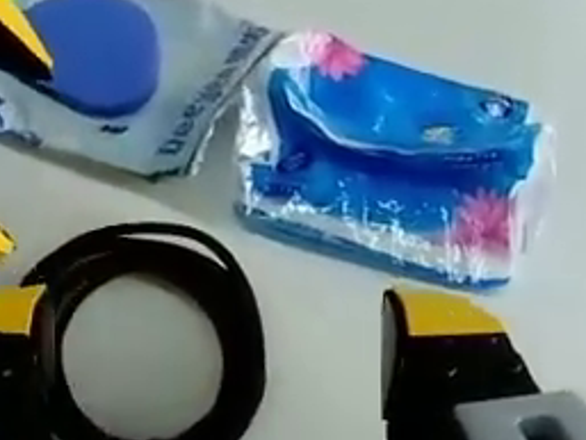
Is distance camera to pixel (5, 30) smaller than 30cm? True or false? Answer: True.
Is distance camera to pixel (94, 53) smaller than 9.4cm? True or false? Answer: False.
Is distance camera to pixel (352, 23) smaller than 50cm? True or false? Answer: True.
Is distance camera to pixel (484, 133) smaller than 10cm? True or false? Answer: False.
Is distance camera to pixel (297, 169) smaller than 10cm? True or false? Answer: False.
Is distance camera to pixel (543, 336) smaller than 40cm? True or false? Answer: True.
